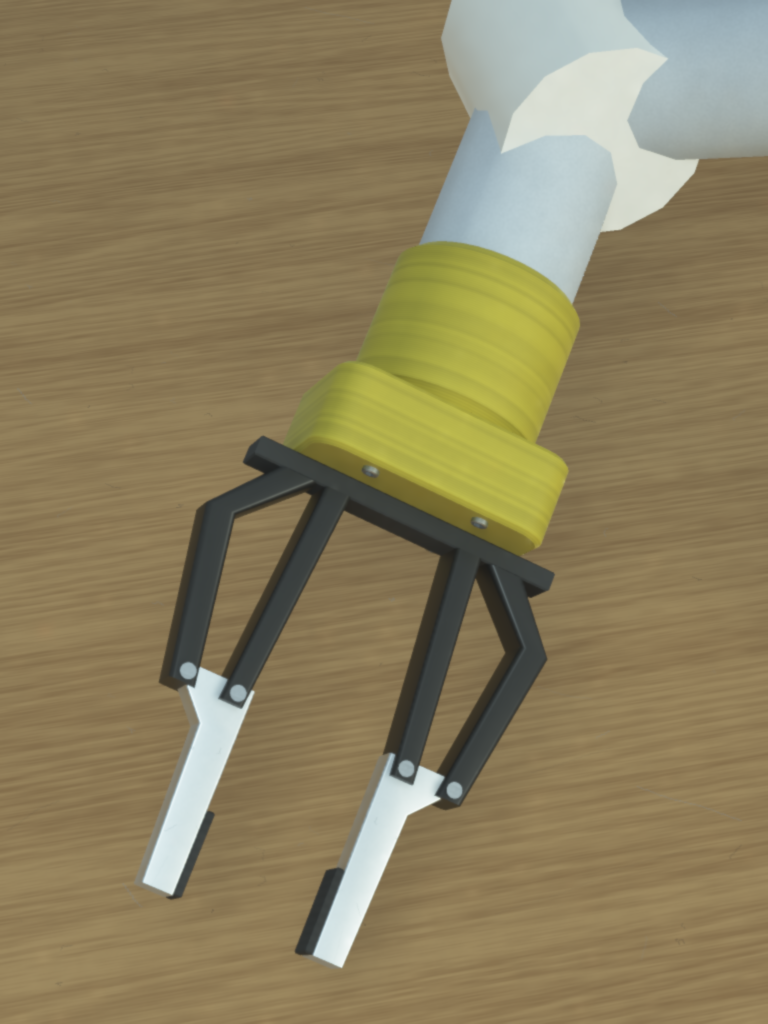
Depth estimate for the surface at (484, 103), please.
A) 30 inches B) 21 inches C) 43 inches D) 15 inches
A) 30 inches

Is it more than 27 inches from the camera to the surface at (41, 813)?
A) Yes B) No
A) Yes

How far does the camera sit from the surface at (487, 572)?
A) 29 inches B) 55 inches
A) 29 inches

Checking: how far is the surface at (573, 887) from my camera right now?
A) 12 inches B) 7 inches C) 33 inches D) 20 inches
C) 33 inches

